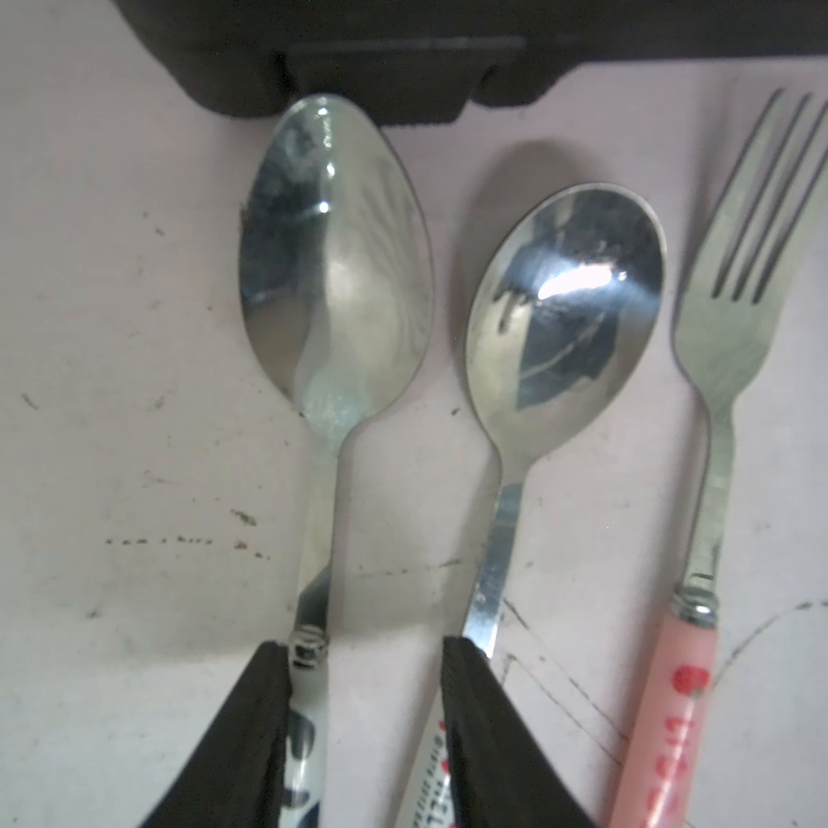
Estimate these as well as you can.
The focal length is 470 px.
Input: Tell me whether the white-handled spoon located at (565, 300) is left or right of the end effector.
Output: Right for the white-handled spoon located at (565, 300).
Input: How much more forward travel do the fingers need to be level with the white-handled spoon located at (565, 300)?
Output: Roughly 0.025 m.
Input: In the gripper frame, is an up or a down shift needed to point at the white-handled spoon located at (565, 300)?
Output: It's up in the gripper's frame.
